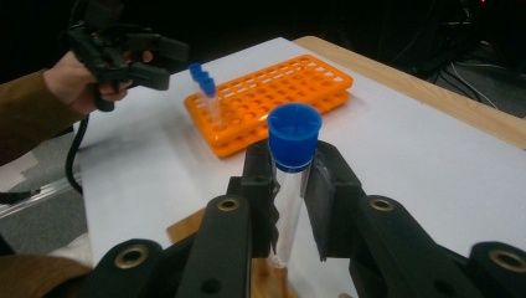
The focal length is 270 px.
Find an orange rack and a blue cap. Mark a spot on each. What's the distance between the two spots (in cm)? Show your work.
Orange rack: at (302, 80), depth ≈ 42.7 cm
Blue cap: at (294, 118), depth ≈ 7.5 cm
Difference across the image ≈ 11.3 cm
Depth difference = 42.7 − 7.5 = 35.2 cm
Straight-line distance = √(difference across the image² + depth difference²) = √(11.3² + 35.2²) = 37.0 cm
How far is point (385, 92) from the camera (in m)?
0.462
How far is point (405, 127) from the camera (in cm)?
39.2
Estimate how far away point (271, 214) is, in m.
0.080
